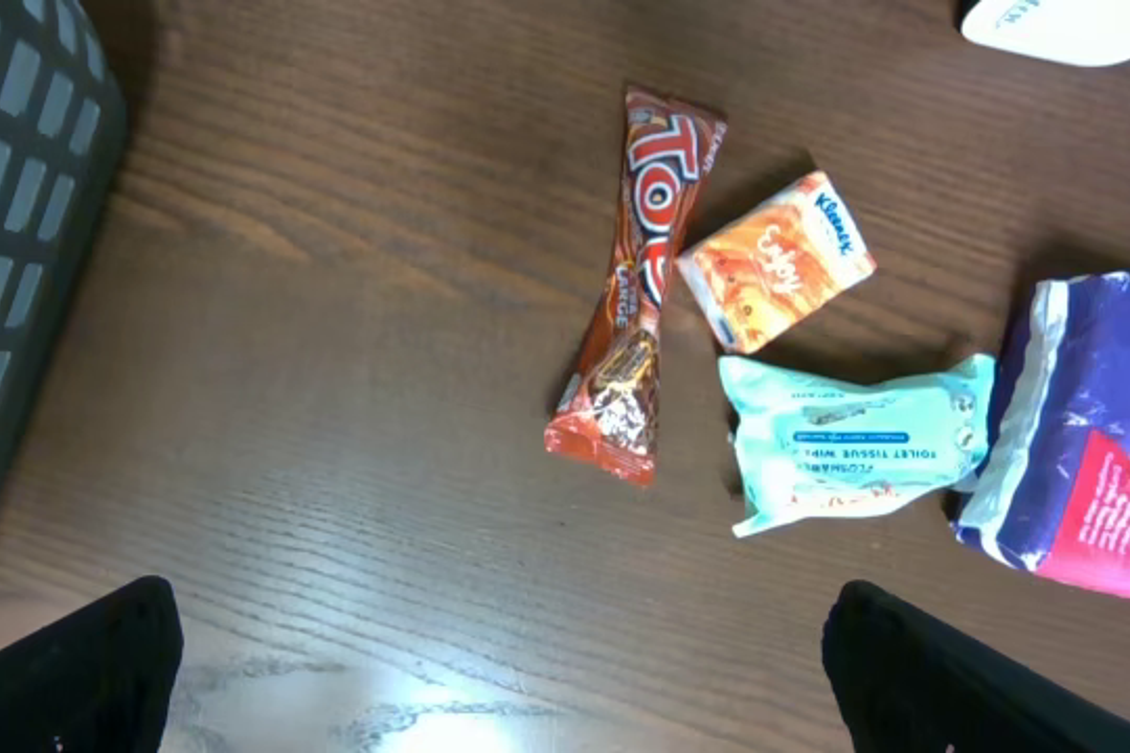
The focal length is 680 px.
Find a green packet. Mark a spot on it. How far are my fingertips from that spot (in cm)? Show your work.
Where the fingertips would meet: at (492, 618), depth ≈ 9.5 cm
Green packet: at (850, 448), depth ≈ 28.9 cm
Forward = object depth - fingertip depth = 28.9 - 9.5 = 19.4 cm
Right of the fingertips ≈ 15.1 cm
Down from the fingertips ≈ -0.4 cm
Total distance = √(forward² + right² + down²) = √(19.4² + 15.1² + (-0.4)²) = 24.6 cm
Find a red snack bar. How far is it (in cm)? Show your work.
Location: (603, 425)
Opposite edges: (596, 463), (683, 103)
Size in the image = √((683 - 596)² + (463 - 103)²) = 370 px
Physical size ≈ 16.8 cm
Depth = focal length × physical size / size in the image = 680 × 16.8 / 370 = 30.9 cm
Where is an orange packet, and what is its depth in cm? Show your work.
Location: (783, 258)
Opposite edges: (703, 312), (851, 217)
Size in the image = √((851 - 703)² + (312 - 217)²) = 176 px
Physical size ≈ 7.6 cm
Depth = focal length × physical size / size in the image = 680 × 7.6 / 176 = 29.4 cm
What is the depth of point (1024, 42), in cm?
32.1
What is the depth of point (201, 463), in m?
0.318
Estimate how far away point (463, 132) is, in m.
0.320
